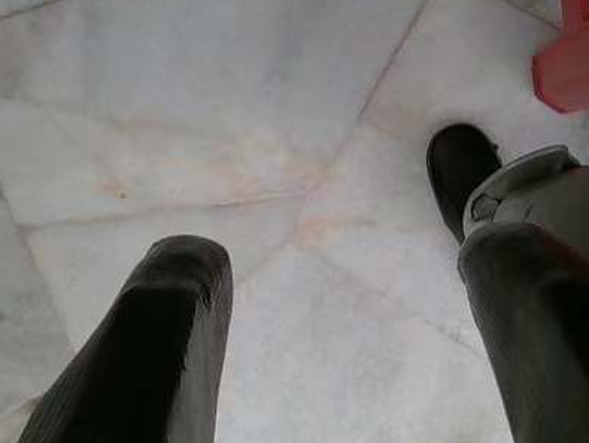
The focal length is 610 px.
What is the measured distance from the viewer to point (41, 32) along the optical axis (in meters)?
0.673

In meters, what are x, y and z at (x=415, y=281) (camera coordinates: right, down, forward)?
(0.129, 0.064, 0.647)

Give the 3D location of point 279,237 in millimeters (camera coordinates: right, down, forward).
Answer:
(-16, 18, 667)

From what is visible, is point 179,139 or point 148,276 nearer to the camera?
point 148,276

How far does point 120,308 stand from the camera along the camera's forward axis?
0.245 ft

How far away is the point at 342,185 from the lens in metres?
0.643

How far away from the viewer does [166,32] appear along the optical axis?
64.5 cm

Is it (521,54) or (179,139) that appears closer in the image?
(521,54)

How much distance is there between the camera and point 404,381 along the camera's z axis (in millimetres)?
669

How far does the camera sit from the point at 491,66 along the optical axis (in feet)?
1.948

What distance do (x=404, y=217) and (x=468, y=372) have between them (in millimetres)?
184

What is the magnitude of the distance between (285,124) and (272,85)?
42mm

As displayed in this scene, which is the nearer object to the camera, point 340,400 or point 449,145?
point 449,145

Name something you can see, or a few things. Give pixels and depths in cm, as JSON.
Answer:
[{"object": "marble floor", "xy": [202, 118], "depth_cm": 65.7}]

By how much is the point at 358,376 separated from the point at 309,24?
1.257ft

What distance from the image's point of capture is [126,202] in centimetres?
69.4

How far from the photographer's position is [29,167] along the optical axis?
0.709 metres

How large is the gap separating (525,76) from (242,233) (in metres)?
0.335
